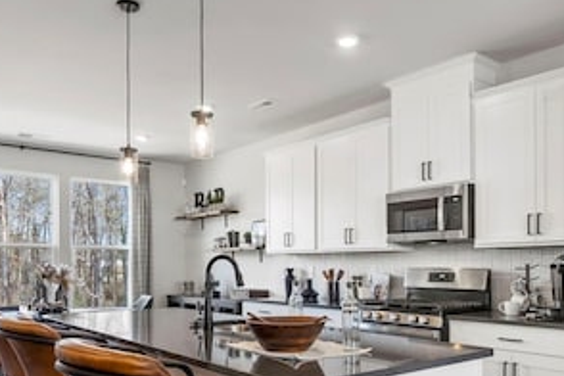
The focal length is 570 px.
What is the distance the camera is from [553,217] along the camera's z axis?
361cm

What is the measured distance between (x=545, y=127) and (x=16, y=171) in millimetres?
5665

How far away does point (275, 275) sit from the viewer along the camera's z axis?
21.2 feet

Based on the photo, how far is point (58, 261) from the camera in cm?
684

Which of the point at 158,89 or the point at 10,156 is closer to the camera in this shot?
the point at 158,89

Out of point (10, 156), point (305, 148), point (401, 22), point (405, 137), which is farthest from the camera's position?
point (10, 156)

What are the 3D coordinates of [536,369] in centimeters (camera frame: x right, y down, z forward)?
(149, 107, 322)

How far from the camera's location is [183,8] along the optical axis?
132 inches

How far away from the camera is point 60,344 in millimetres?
1671

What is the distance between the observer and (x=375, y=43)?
3.90 metres

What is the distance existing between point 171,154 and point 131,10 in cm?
418

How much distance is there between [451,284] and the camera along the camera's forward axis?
4.35 m

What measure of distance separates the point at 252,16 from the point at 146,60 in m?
1.05

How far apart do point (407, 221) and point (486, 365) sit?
131cm

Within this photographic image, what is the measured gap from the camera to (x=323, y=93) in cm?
501

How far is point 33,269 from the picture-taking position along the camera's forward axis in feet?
21.9

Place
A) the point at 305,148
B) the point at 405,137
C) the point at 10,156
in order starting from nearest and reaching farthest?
the point at 405,137
the point at 305,148
the point at 10,156

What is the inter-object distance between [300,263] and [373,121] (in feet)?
6.12

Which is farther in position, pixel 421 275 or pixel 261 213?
pixel 261 213

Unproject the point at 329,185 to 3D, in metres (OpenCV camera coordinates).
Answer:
(0.44, 0.00, 5.37)

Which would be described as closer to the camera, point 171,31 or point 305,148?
point 171,31

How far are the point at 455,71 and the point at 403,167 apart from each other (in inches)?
31.4

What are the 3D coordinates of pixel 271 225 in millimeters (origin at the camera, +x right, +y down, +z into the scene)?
(-116, 423, 6074)
